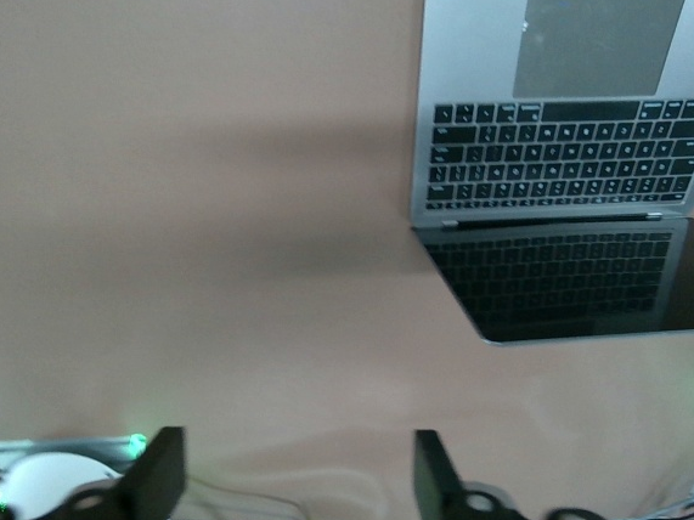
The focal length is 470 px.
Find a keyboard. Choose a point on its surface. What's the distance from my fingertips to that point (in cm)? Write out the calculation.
Where the fingertips would meet: pixel (299, 444), depth ≈ 16.4 cm
Keyboard: pixel (553, 152), depth ≈ 44.4 cm
Forward = object depth - fingertip depth = 44.4 - 16.4 = 28.0 cm
Right of the fingertips ≈ 22.3 cm
Down from the fingertips ≈ -17.1 cm
Total distance = √(forward² + right² + down²) = √(28.0² + 22.3² + (-17.1)²) = 39.7 cm
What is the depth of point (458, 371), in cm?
57.5
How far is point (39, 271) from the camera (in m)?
0.462
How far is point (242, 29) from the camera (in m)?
0.377
